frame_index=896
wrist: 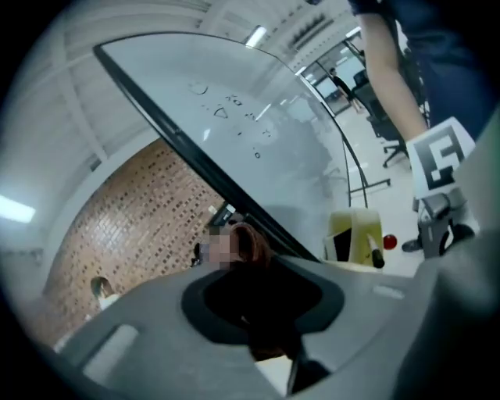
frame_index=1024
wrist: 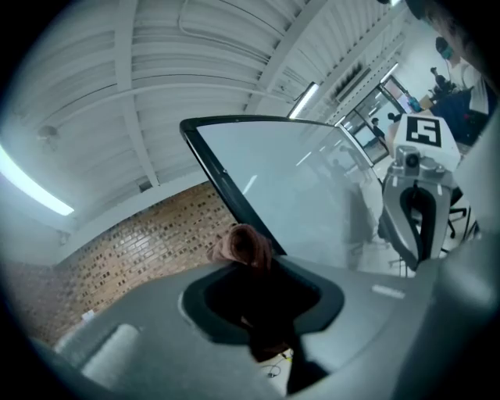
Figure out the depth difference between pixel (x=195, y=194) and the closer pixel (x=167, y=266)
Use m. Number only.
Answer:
0.51
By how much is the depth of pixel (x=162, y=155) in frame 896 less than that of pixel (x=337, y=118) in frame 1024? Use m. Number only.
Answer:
1.30
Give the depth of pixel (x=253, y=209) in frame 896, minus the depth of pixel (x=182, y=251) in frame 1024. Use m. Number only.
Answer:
-1.12
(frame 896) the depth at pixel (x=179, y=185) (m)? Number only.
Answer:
1.43
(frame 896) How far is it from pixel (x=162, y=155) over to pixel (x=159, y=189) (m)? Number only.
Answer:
0.52
